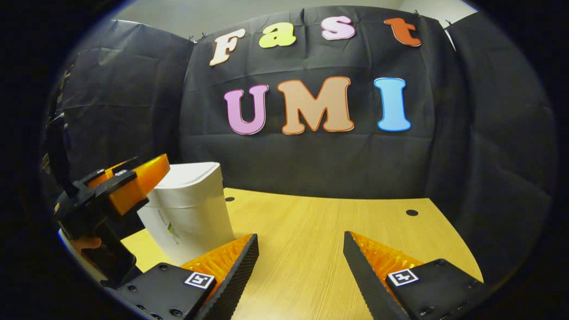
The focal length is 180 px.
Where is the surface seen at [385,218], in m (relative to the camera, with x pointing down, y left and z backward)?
(0.242, -0.381, -0.560)

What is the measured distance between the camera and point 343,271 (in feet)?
1.098

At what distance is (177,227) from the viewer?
279 mm

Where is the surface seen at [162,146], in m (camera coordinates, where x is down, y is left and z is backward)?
(-0.125, 0.852, -1.040)

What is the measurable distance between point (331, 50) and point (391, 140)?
59.8cm

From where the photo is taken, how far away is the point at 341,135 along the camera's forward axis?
767 millimetres

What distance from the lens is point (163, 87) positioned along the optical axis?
96.7cm

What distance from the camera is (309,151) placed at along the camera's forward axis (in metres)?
0.831

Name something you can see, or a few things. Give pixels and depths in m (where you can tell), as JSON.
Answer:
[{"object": "bin", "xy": [191, 216]}, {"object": "wooden table", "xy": [321, 243], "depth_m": 0.467}]

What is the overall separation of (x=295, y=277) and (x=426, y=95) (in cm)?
95.3

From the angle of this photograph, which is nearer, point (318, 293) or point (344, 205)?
point (318, 293)

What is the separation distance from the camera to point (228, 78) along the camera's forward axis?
96.4 cm

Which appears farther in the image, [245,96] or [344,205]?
[245,96]

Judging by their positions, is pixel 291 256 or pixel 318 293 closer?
pixel 318 293

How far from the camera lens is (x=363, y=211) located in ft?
2.092

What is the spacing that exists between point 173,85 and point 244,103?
698mm

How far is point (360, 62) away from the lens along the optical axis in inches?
27.27

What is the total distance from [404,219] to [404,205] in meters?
0.136
